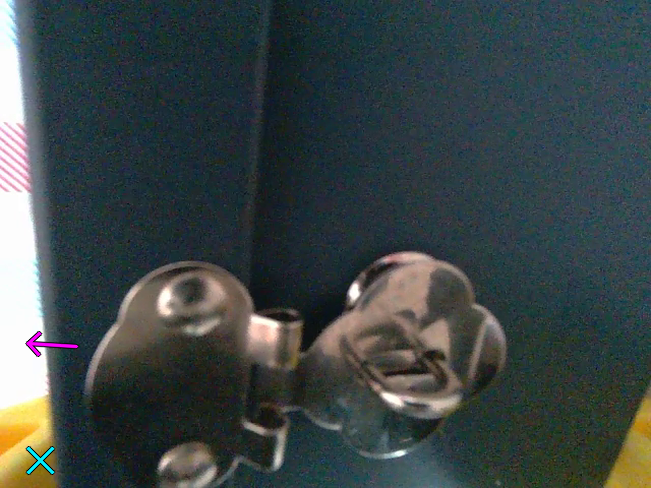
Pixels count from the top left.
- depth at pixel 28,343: 53.5 cm
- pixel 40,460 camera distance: 6.4 cm
